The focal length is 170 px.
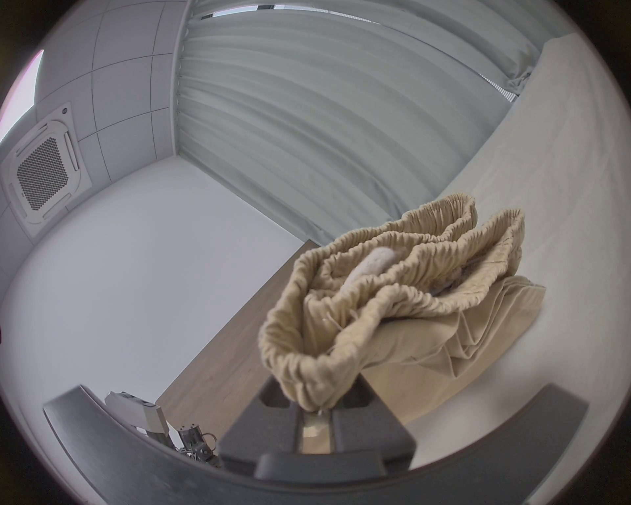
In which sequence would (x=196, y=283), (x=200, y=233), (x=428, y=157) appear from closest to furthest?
(x=428, y=157) < (x=196, y=283) < (x=200, y=233)

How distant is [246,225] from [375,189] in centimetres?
102.4

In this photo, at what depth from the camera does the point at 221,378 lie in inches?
25.82

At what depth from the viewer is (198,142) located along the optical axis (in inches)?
52.19

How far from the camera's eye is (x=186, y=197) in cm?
131.6

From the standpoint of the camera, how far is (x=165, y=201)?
1.218m

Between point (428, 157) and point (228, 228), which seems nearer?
point (428, 157)

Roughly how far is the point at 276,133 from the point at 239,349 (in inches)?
51.72

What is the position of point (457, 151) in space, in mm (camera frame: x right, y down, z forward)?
(690, -489, 602)

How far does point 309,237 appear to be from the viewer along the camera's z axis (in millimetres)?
1369

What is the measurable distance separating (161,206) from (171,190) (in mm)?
247

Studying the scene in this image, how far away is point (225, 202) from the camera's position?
55.71 inches

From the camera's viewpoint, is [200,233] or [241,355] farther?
[200,233]

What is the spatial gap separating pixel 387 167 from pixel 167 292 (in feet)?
4.888

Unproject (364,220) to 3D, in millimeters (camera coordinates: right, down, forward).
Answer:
(320, -207, 1085)

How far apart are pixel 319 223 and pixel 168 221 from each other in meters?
1.246

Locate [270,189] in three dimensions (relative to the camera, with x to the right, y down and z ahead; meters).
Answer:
(-0.359, -0.501, 1.296)

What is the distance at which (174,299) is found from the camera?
0.835 metres

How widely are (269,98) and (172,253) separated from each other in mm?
1233

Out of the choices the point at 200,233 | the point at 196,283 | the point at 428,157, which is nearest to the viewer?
the point at 428,157

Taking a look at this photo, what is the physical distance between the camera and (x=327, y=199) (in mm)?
1131

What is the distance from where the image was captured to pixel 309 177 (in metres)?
1.093

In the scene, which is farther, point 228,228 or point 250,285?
point 228,228
